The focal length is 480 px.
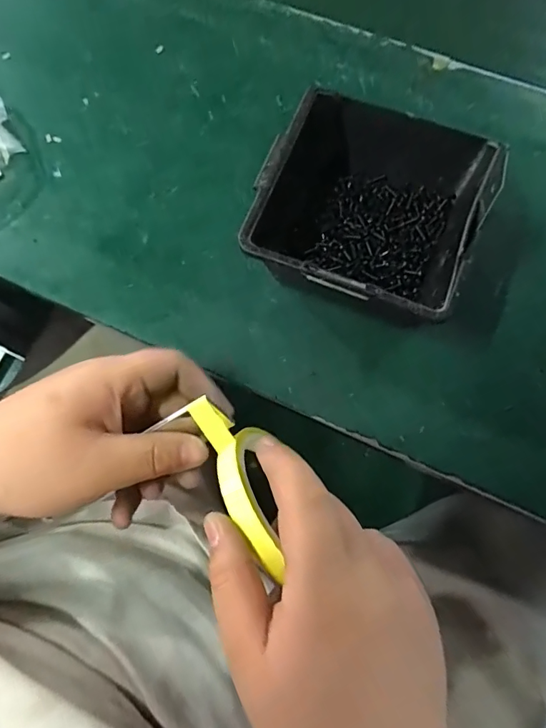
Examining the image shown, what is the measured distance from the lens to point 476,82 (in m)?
0.348

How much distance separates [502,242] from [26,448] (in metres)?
0.305

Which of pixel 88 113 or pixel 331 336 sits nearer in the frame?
pixel 331 336

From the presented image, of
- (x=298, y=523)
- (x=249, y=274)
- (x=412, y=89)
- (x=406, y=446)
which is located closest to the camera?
(x=298, y=523)

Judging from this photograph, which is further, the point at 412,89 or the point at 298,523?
the point at 412,89

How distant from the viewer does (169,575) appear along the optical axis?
1.031ft

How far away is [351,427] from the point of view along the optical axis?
11.46 inches

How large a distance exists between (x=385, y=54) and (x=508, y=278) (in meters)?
0.194

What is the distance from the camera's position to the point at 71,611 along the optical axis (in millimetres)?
272

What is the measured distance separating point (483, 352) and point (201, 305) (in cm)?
18.3

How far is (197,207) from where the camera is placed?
1.093 feet

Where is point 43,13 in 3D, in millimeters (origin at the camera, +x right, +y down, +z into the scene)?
(-185, -283, 389)

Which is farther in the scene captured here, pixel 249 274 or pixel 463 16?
pixel 463 16

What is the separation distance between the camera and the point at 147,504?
0.372 meters

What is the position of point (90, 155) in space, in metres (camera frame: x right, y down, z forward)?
(-0.133, -0.152, 0.350)

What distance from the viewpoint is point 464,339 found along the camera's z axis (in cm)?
30.5

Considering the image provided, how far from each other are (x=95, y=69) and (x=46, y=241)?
14.3 cm

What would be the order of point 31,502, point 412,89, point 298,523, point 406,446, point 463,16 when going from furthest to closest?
point 463,16 > point 412,89 > point 406,446 > point 31,502 > point 298,523

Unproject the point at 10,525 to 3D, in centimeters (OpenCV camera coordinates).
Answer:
(-20.1, 12.4, 36.7)

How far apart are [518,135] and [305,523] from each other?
1.013ft

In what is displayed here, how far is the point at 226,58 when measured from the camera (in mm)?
364

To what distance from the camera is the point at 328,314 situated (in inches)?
12.22

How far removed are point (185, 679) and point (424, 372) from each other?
0.733ft
